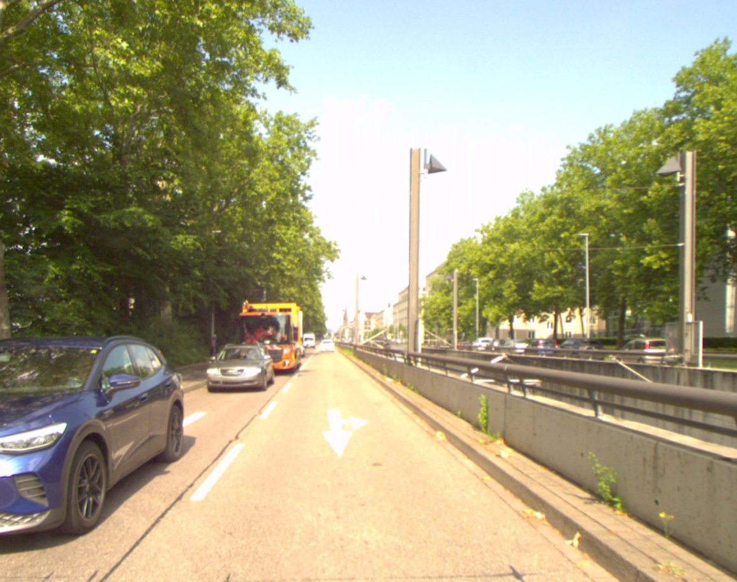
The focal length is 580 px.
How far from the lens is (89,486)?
14.3 ft

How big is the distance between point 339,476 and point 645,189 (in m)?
39.4

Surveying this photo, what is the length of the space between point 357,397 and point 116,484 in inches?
455

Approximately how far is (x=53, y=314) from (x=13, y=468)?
14020 mm

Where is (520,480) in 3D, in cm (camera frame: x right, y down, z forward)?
(153, 195, 591)

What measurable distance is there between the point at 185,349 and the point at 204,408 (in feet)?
60.7

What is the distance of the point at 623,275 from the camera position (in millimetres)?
40708

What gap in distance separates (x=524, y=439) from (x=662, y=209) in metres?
35.3

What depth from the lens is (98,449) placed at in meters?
4.61

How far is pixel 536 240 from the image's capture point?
207 feet

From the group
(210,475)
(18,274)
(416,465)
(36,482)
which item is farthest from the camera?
(18,274)

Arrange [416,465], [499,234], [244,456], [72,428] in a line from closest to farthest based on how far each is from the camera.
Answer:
[72,428], [416,465], [244,456], [499,234]

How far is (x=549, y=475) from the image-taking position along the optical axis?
5849 millimetres

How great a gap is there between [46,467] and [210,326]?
36779 mm

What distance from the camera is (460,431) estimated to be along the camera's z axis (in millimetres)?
9361

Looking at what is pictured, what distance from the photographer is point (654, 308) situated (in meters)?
36.8

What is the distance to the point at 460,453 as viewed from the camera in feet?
25.1

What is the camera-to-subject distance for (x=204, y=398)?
16461 millimetres

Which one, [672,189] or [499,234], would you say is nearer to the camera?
[672,189]

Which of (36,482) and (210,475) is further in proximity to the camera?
(210,475)

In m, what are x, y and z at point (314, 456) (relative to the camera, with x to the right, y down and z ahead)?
(-0.79, 2.36, 8.01)

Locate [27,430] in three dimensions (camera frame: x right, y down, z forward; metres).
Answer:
(-2.50, 1.02, 3.97)

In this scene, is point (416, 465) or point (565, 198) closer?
point (416, 465)
